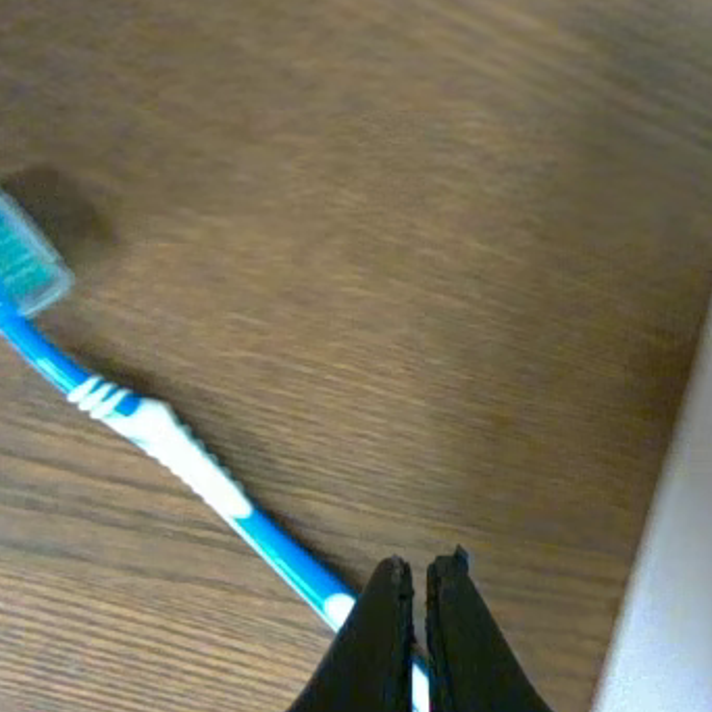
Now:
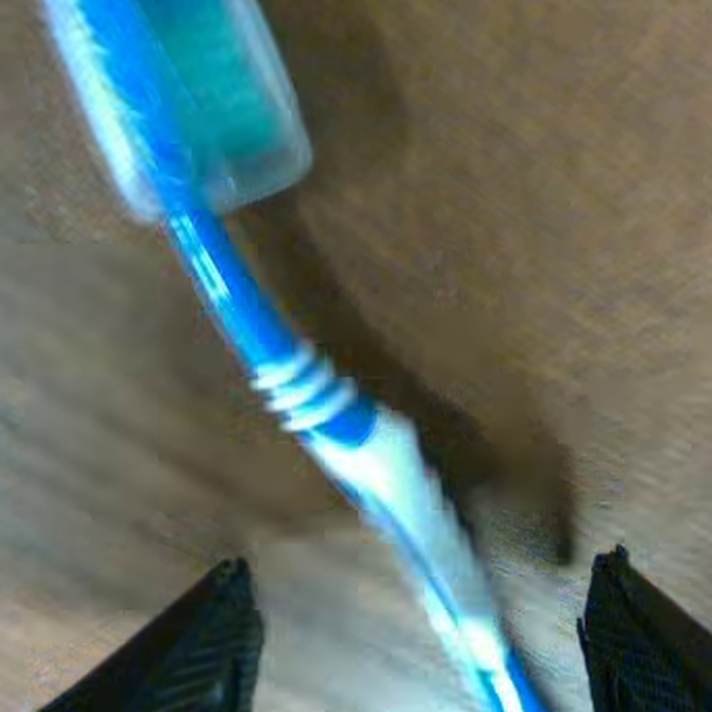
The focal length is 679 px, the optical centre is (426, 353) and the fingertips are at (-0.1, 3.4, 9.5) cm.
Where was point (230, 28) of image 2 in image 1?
[6, 226]
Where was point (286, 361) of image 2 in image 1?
[85, 385]
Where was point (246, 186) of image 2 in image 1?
[39, 301]
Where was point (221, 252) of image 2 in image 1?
[34, 339]
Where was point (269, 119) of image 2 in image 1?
[43, 265]
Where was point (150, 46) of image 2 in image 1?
out of view
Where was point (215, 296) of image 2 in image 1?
[37, 363]
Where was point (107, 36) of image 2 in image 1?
out of view
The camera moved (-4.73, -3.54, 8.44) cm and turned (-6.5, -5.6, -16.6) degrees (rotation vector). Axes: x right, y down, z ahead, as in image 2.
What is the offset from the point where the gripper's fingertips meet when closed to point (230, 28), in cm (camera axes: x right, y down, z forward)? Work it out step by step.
Same point in image 1: (6, 226)
Lens distortion: small
With the camera's turn undone = (6, 226) rotated by (6.5, 5.6, 16.6) degrees = (141, 49)
Disparity in x = 141 - 230 = -89 px
Pixels from centre = 141 - 426 = -285 px
Depth = (focal length * move right - pixels from centre * move ahead) / disparity = (679 * (-4.73) - (-285) * 8.44) / (-89) = (-3211.67 - (-2405.4)) / (-89) = -806.27 / (-89) = 9.1 cm
Right of the camera = (x - centre x) * depth / focal length = (230 - 426) * 9.1 / 679 = -2.6 cm
Down from the camera = (y - centre y) * depth / focal length = (28 - 353) * 9.1 / 679 = -4.4 cm
From the fingertips = (right, down, depth) - fingertips = (-2.6, -4.4, 9.1) - (-0.1, 3.4, 9.5) = (-2.5, -7.8, -0.4) cm
Would closing now pinch that exact spot? no
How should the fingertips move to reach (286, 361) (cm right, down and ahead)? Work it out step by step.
Same point in image 1: (85, 385)
Lens distortion: small
With the camera's turn undone = (85, 385) rotated by (6.5, 5.6, 16.6) degrees = (177, 223)
Disparity in y = 223 - 361 = -138 px
Pixels from centre = 223 - 353 = -130 px
Depth = (focal length * move down - pixels from centre * move ahead) / disparity = (679 * (-3.54) - (-130) * 8.44) / (-138) = (-2403.66 - (-1097.2)) / (-138) = -1306.46 / (-138) = 9.5 cm
Right of the camera = (x - centre x) * depth / focal length = (286 - 426) * 9.5 / 679 = -2.0 cm
Down from the camera = (y - centre y) * depth / focal length = (361 - 353) * 9.5 / 679 = 0.1 cm
From the fingertips = (right, down, depth) - fingertips = (-2.0, 0.1, 9.5) - (-0.1, 3.4, 9.5) = (-1.9, -3.3, 0.0) cm
Would closing now pinch that exact spot? no
